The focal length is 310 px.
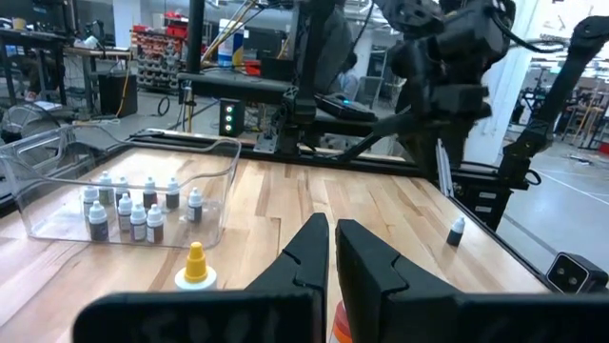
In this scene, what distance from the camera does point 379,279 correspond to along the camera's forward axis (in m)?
0.063

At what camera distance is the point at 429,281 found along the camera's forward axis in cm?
6.2

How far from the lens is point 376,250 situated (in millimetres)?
77

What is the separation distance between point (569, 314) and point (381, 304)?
3.1 cm

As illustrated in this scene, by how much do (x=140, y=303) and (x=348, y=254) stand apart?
0.186 ft

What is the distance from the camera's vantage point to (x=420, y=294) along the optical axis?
0.056 meters

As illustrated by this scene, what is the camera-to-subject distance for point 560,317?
0.036 m

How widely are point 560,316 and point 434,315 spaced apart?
0.55 inches

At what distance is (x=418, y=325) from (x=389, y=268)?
22 mm

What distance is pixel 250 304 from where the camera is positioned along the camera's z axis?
1.37 inches

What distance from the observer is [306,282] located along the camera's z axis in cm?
6.0

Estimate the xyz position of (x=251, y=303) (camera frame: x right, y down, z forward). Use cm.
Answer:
(-0.6, 1.5, 3.5)

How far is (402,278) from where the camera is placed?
0.063 meters

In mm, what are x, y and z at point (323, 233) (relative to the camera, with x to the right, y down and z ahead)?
(4, 17, 87)
